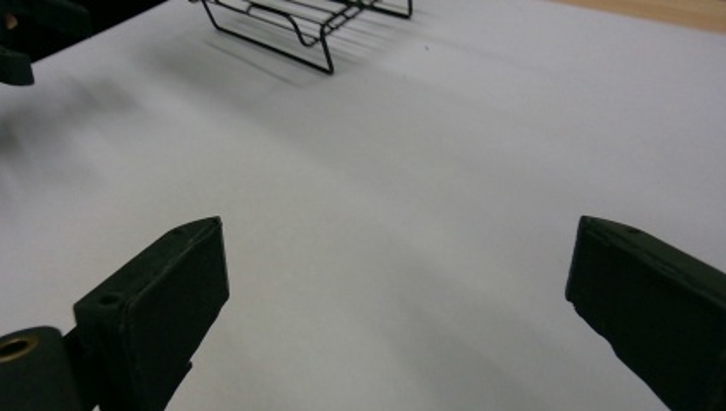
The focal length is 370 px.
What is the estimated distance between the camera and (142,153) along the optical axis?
0.299m

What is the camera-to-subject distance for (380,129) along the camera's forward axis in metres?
0.267

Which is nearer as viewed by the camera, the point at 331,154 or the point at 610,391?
the point at 610,391

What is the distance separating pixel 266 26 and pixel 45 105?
0.796ft

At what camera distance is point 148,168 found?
28.5 cm

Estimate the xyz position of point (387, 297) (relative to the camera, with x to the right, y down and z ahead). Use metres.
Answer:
(0.013, 0.046, 0.185)

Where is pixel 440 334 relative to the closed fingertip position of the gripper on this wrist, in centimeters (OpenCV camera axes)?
(2.7, 5.2, 5.6)

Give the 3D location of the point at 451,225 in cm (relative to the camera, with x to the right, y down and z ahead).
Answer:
(4.9, 1.1, 20.5)

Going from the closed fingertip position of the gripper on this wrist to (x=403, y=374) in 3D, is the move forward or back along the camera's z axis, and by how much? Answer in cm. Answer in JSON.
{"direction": "forward", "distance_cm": 4.8}

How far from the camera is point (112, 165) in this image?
295 millimetres

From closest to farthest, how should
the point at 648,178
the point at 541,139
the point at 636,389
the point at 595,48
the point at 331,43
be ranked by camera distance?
1. the point at 636,389
2. the point at 648,178
3. the point at 541,139
4. the point at 595,48
5. the point at 331,43

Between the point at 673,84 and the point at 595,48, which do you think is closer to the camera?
the point at 673,84

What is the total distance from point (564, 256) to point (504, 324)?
0.048 metres

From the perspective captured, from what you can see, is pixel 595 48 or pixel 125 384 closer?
pixel 125 384

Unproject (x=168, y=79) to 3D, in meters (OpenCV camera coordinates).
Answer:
(-0.195, -0.126, 0.372)

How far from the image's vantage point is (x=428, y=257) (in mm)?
195

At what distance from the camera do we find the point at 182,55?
403mm

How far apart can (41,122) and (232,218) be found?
276mm

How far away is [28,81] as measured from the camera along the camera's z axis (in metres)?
0.270

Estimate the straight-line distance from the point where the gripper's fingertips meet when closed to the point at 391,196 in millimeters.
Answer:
114

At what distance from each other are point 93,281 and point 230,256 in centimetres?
8.6

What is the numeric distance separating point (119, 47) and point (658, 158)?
1.787 feet

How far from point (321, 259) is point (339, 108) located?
5.33 inches

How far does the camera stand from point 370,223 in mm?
215

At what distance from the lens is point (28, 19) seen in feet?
1.079

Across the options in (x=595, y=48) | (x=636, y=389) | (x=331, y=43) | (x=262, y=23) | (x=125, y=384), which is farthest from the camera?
(x=262, y=23)

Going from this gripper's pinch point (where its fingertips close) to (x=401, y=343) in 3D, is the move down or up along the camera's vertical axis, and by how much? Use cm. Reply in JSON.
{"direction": "down", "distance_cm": 5.6}
